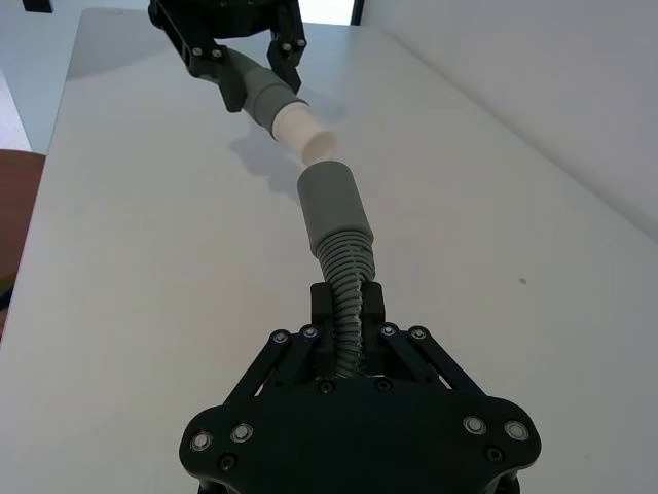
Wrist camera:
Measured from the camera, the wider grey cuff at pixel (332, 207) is 18.2 cm away.
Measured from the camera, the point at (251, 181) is 36.4 cm away.
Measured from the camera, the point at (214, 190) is 35.0 cm away.
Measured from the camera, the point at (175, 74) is 50.9 cm away.
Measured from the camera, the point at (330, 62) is 62.4 cm away.
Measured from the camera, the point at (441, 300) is 30.5 cm away.
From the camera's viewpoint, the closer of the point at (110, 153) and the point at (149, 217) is the point at (149, 217).
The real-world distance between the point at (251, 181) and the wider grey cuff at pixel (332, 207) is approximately 20.0 cm.
